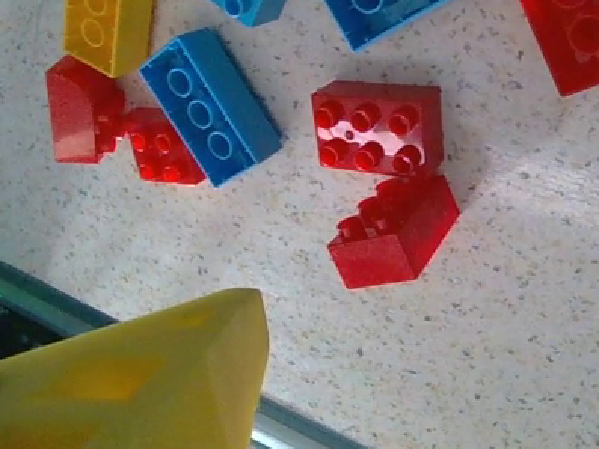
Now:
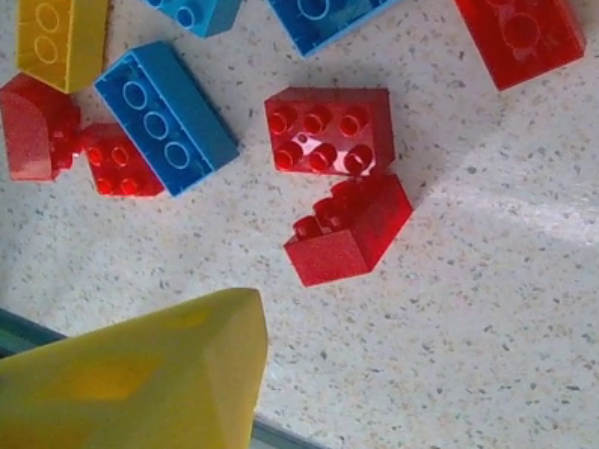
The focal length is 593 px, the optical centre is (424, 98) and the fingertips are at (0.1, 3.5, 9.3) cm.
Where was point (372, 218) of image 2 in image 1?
[419, 222]
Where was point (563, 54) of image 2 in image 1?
out of view
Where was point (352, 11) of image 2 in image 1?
[406, 5]
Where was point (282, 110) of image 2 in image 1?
[329, 105]
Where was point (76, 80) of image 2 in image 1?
[121, 64]
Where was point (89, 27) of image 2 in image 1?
[136, 12]
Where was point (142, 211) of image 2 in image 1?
[183, 198]
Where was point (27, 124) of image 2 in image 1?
[73, 105]
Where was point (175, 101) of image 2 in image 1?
[220, 91]
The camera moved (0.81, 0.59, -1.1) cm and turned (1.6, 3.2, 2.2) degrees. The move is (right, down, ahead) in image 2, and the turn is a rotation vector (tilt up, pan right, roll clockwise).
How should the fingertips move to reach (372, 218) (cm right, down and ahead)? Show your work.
Match in image 1: (419, 222)
Lens distortion: small
Without the rotation = (419, 222) rotated by (-1.6, -3.2, -2.2) degrees = (391, 240)
Parallax in y = 240 - 218 = 22 px
Pixels from centre = 240 - 98 = 142 px
Depth = (focal length · move down - pixels from centre · move ahead) / parallax = (593 · 0.59 - 142 · (-1.1)) / 22 = (349.87 - (-156.2)) / 22 = 506.07 / 22 = 23.0 cm
Right of the camera = (x - centre x) · depth / focal length = (372 - 424) · 23.0 / 593 = -2.0 cm
Down from the camera = (y - centre y) · depth / focal length = (218 - 98) · 23.0 / 593 = 4.7 cm
From the fingertips = (right, down, depth) - fingertips = (-2.0, 4.7, 23.0) - (0.1, 3.5, 9.3) = (-2.1, 1.2, 13.7) cm
Between the fingers? no
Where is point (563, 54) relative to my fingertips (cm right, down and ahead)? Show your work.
Match in image 1: out of view, so can't triangulate
Estimated depth ≈ 19.4 cm
Right of the camera = (x - centre x) · depth / focal length = (563 - 424) · 19.4 / 593 = 4.5 cm
Down from the camera = (y - centre y) · depth / focal length = (54 - 98) · 19.4 / 593 = -1.4 cm
From the fingertips = (right, down, depth) - fingertips = (4.5, -1.4, 19.4) - (0.1, 3.5, 9.3) = (4.4, -4.9, 10.1) cm
Between the fingers? no
